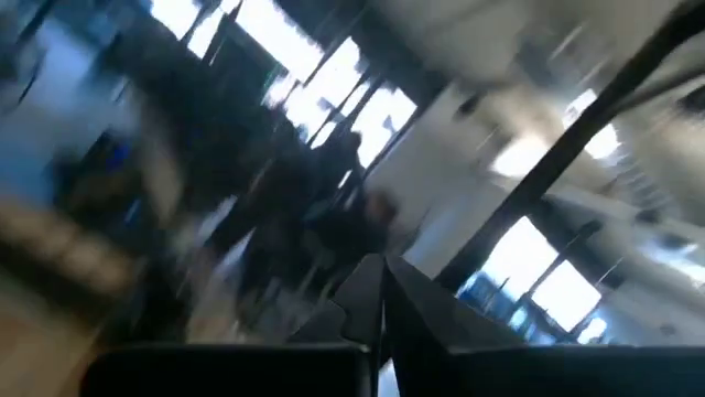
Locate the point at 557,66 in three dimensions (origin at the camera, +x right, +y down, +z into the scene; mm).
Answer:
(1430, -951, 2489)

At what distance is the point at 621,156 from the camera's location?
293.0 cm

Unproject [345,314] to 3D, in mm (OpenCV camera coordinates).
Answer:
(-2, 21, 67)

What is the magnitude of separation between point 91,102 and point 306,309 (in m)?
2.43

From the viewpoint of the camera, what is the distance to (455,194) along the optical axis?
12.754 ft

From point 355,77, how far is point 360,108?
1.011ft

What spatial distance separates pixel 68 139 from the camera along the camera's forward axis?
265.4 cm

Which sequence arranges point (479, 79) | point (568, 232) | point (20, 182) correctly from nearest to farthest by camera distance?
point (20, 182) → point (479, 79) → point (568, 232)

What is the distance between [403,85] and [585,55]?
1627mm

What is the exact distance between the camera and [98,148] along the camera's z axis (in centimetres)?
215.9

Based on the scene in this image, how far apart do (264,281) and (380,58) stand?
95.59 inches

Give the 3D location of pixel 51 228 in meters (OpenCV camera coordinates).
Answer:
(-0.567, 0.050, 0.659)

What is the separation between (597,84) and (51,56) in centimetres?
407.9

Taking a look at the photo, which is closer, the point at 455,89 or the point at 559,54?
the point at 559,54

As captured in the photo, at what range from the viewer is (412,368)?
2.93 inches

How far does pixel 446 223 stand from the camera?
3.92m

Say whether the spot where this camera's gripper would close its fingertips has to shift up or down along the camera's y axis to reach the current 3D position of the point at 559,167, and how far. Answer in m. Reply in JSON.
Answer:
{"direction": "up", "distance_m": 0.079}

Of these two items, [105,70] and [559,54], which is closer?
[559,54]

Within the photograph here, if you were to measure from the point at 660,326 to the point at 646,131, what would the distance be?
2.47 metres

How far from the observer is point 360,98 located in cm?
364.1

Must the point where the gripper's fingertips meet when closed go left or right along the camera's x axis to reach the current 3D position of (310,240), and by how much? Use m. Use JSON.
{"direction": "left", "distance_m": 0.342}

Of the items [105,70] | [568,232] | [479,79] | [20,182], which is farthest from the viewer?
[568,232]

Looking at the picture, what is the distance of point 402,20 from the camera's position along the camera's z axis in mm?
3490

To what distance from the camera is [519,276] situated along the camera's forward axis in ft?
15.04

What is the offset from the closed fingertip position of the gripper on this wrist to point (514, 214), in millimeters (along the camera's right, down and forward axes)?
(271, 3, 515)

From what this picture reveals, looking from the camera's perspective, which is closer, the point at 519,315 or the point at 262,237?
the point at 262,237

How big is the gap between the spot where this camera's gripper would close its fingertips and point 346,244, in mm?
2571
